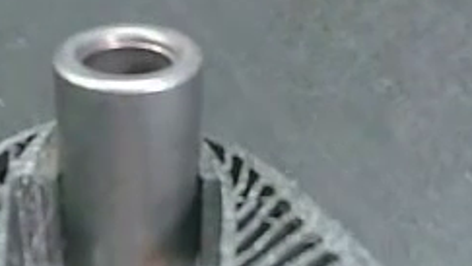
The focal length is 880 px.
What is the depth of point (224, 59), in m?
0.220
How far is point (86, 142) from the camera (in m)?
0.115
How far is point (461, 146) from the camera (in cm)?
21.5
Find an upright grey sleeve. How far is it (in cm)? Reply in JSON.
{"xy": [127, 136], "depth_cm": 11.3}
